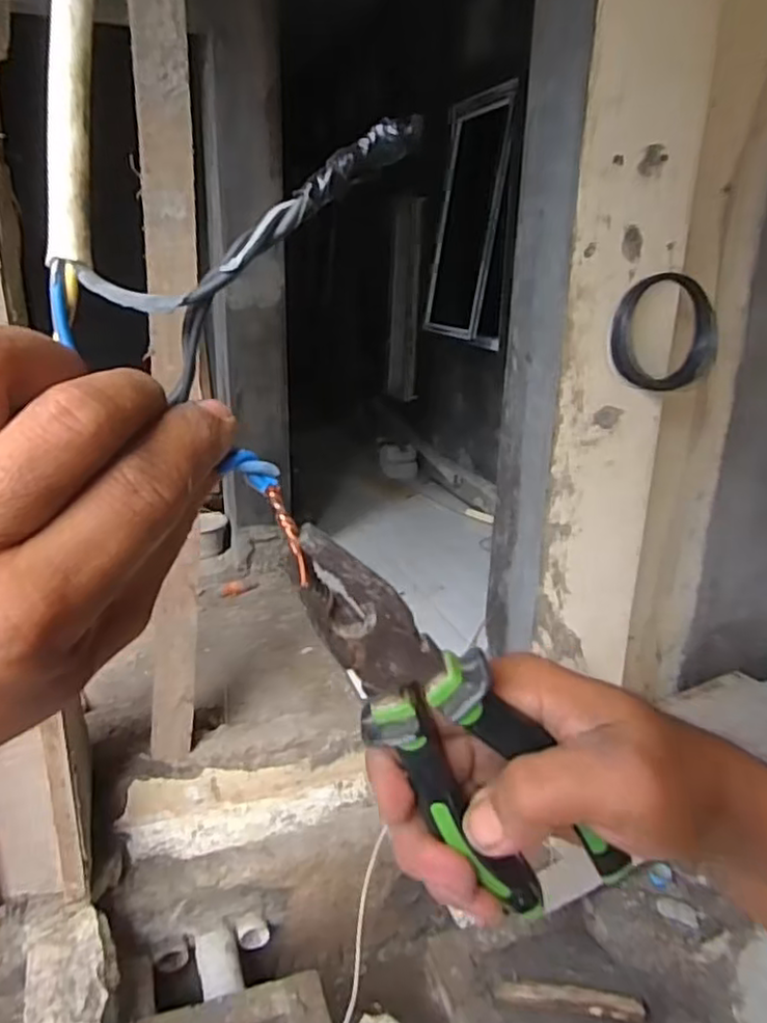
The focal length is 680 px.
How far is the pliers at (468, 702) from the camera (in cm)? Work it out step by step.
Edge pixels: (301, 550), (537, 877)
Physical size across the line of sight ~ 14.0 cm
Size in the image = sqrt((537 - 301)**2 + (877 - 550)**2) = 403 px
Depth = focal length * physical size / size in the image = 680 * 14.0 / 403 = 23.6 cm
